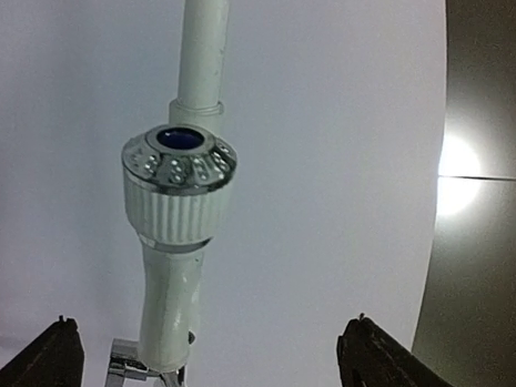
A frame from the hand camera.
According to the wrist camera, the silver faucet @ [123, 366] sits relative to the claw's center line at 16.7 cm down.
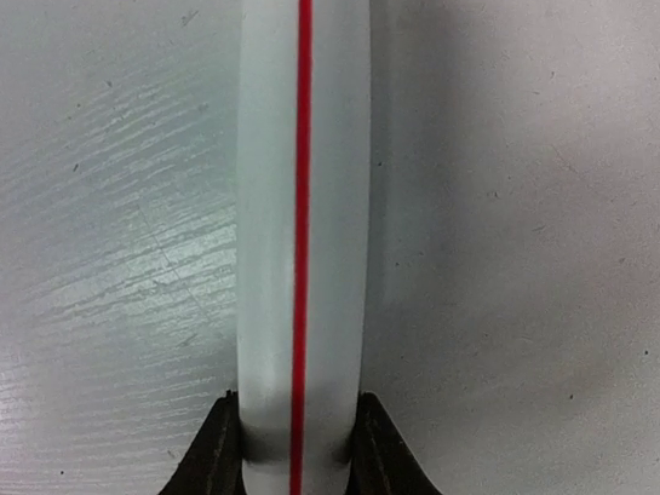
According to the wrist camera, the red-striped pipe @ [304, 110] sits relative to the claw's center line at 7.0 cm up.
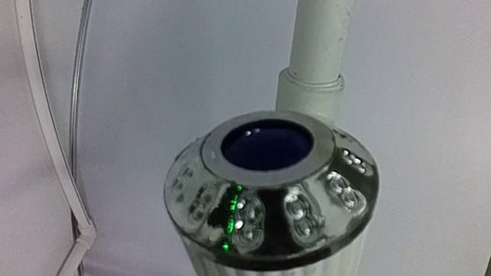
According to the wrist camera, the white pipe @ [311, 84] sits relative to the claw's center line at 3.3 cm up.
